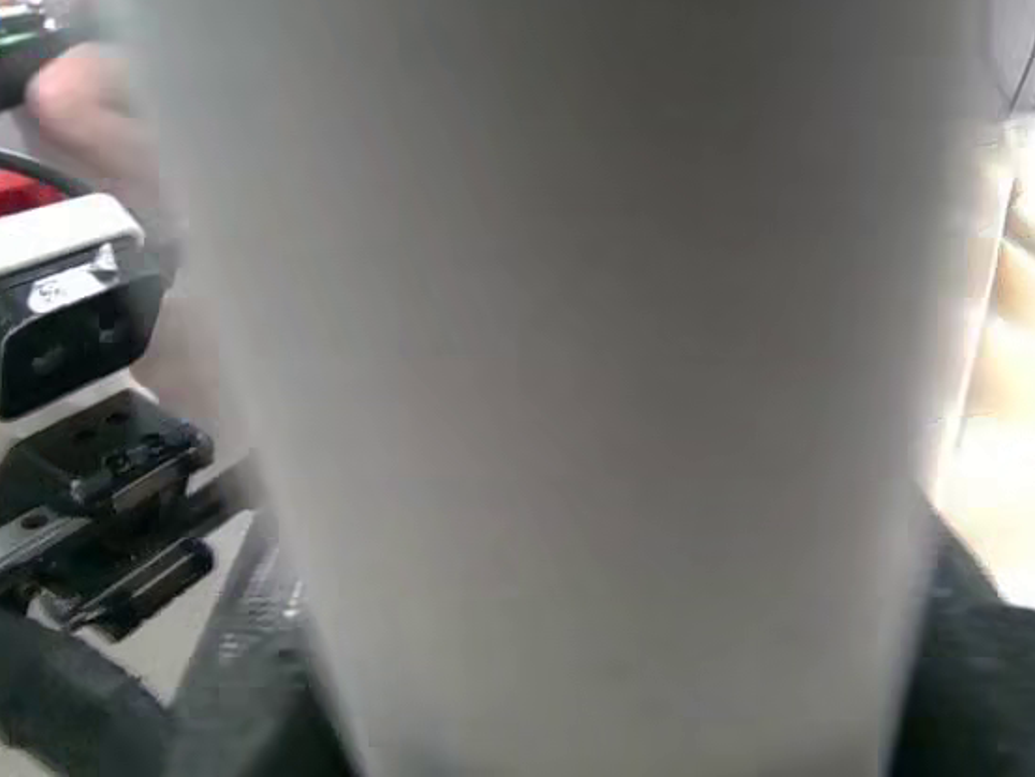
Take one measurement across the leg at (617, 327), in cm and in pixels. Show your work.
Physical size ≈ 5.1 cm
Edge pixels: (219, 327), (940, 327)
Size in the image = 940 - 219 = 721 px
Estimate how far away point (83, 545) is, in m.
0.20
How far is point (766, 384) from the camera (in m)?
0.05
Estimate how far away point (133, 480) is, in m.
0.20
